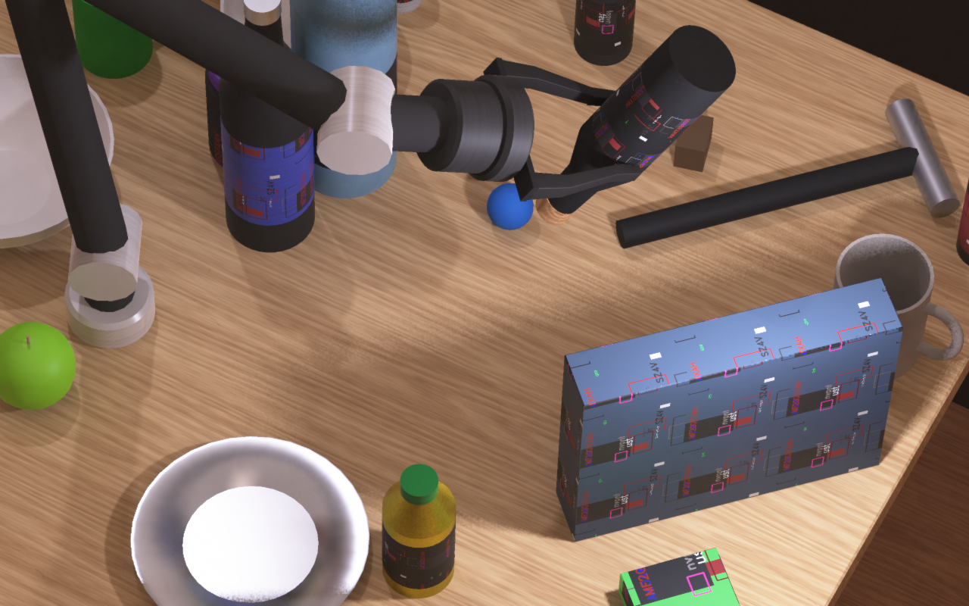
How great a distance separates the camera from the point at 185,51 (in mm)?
3238

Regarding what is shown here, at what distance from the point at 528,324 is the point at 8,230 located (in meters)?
0.448

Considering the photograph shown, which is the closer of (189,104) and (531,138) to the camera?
(531,138)

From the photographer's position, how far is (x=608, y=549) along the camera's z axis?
3.523m

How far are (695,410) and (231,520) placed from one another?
15.70 inches

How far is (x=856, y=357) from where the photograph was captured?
11.218 ft

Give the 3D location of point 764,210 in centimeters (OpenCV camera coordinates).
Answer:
(23.8, -7.8, 369.8)

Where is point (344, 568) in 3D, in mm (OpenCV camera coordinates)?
(-113, 213, 3495)

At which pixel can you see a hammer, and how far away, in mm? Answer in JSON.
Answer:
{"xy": [811, 186], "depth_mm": 3700}

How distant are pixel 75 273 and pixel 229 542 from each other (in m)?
0.253

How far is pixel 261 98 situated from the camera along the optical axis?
3257mm

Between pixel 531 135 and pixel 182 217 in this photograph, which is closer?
pixel 531 135

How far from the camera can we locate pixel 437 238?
3691mm

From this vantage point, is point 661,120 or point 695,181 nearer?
point 661,120

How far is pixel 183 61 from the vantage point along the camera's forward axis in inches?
149.23

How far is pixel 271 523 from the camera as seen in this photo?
3.526 metres

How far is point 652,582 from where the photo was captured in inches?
136.72

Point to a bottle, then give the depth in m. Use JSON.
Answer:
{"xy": [419, 533], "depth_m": 3.415}

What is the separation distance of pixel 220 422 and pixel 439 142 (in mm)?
404
